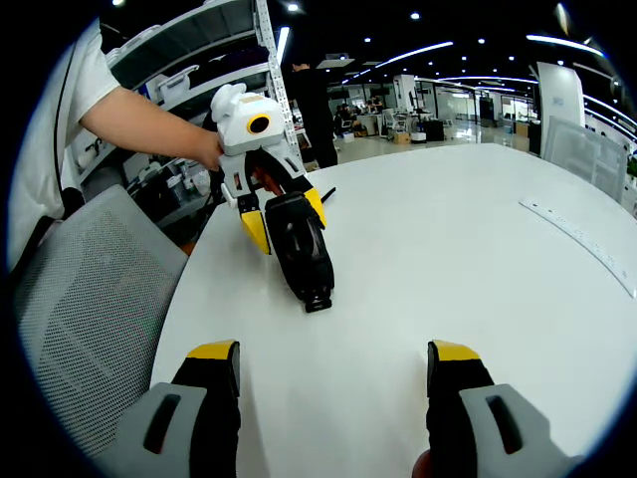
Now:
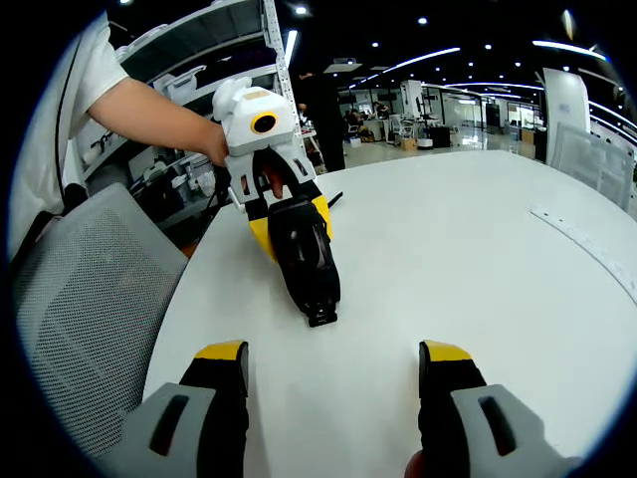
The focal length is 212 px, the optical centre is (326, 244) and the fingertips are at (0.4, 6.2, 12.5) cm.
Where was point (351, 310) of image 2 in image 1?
[346, 304]
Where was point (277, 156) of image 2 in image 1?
[268, 156]
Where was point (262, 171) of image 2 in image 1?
[253, 172]
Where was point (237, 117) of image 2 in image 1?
[234, 118]
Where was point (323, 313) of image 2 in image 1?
[318, 299]
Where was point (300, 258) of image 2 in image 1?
[296, 248]
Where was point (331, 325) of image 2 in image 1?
[327, 314]
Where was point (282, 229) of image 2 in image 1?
[276, 225]
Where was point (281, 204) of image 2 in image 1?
[277, 200]
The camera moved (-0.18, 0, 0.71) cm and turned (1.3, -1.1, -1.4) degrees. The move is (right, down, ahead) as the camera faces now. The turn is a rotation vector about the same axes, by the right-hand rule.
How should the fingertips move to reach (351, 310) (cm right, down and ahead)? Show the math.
Match in image 1: (346, 304)
Lens distortion: small
Without the rotation = (346, 304) rotated by (-1.3, 1.1, 1.4) degrees = (349, 310)
Parallax in x = 349 − 351 = -2 px, too small to triangulate
Estimated depth ≈ 17.4 cm
Right of the camera ≈ 2.1 cm
Down from the camera ≈ 5.6 cm
From the fingertips = (right, down, depth) − fingertips = (2.1, 5.6, 17.4) − (0.4, 6.2, 12.5) = (1.7, -0.6, 4.9) cm
Between the fingers? no
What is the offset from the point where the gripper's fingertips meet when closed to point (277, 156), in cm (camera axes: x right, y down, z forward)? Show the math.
Match in image 1: (268, 156)
Lens distortion: small
Without the rotation = (268, 156) rotated by (-1.3, 1.1, 1.4) degrees = (275, 161)
Parallax in y = 161 − 156 = 5 px, too small to triangulate
Estimated depth ≈ 21.9 cm
Right of the camera ≈ -5.6 cm
Down from the camera ≈ -9.9 cm
From the fingertips = (right, down, depth) − fingertips = (-5.6, -9.9, 21.9) − (0.4, 6.2, 12.5) = (-6.0, -16.1, 9.4) cm
Between the fingers? no
